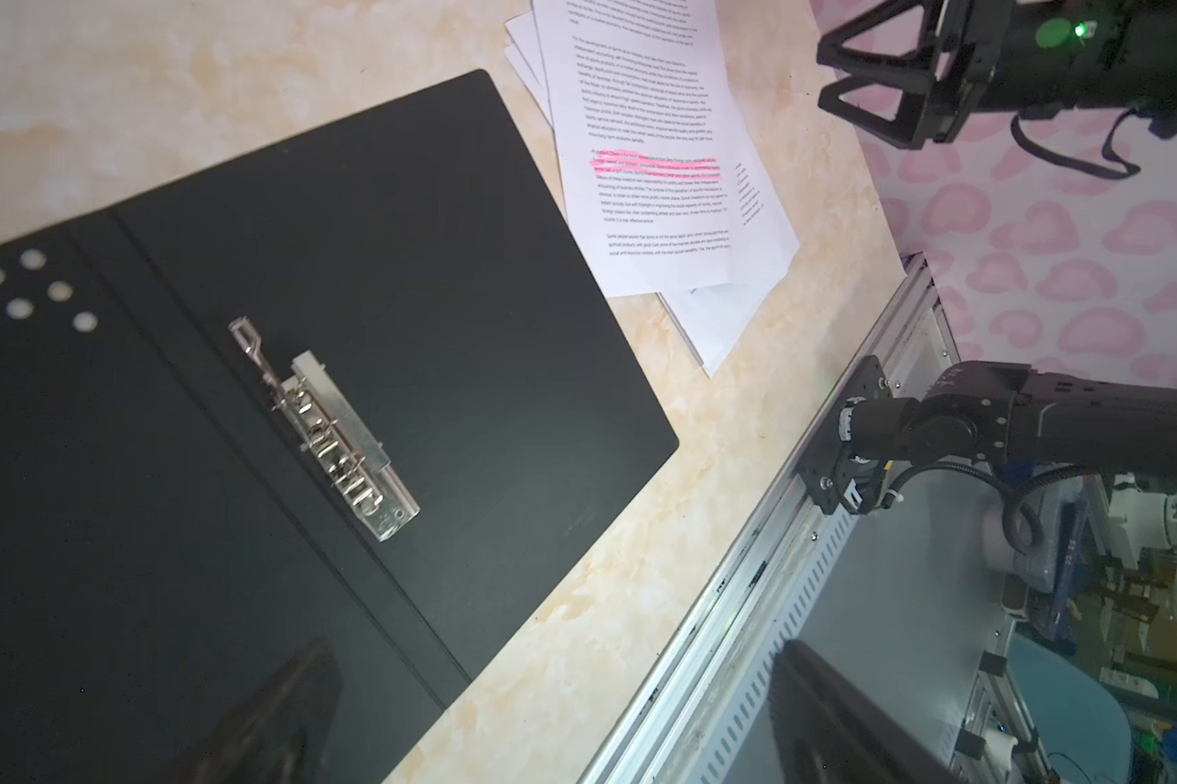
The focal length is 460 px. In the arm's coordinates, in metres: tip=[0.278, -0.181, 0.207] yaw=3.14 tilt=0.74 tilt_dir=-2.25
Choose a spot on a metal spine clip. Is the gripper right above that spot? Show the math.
Metal spine clip: pixel (349, 455)
Spot straight below the gripper: (378, 526)
Offset right in the picture ≈ -0.017 m
Offset up in the picture ≈ 0.039 m
Picture right, in the arm's axes = (cos(yaw), sin(yaw)) = (cos(3.14), sin(3.14)) = (-1.000, 0.002)
Picture up, in the arm's axes = (-sin(yaw), cos(yaw)) = (-0.002, -1.000)
Move = offset right * picture right + offset up * picture up = -0.017 * (-1.000, 0.002) + 0.039 * (-0.002, -1.000) = (0.017, -0.039) m
Target = tip + move = (0.278, -0.181) + (0.017, -0.039) = (0.295, -0.220) m
Length of the move = sqrt(0.017^2 + (-0.039)^2) = 0.043 m
Lined up (within 0.02 m)? 0.043 >= 0.02, so no
